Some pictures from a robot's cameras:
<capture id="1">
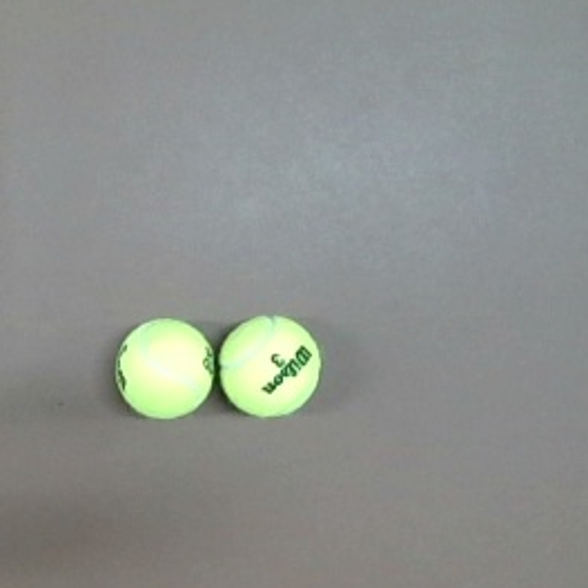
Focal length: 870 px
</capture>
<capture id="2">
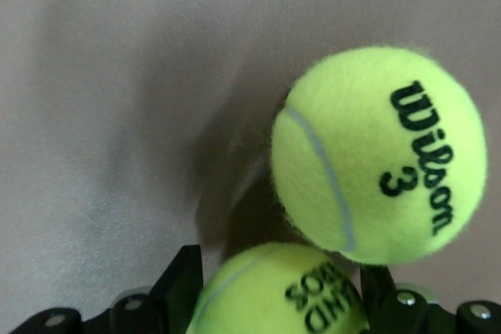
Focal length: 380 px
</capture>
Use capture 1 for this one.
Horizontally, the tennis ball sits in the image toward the left.
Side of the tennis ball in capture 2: right.
